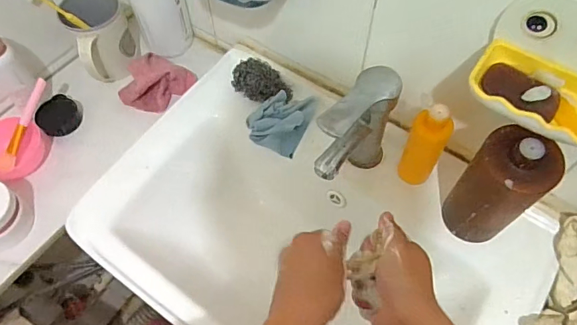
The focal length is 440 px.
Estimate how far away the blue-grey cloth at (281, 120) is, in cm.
56.8
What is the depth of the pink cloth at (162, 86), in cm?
60.5
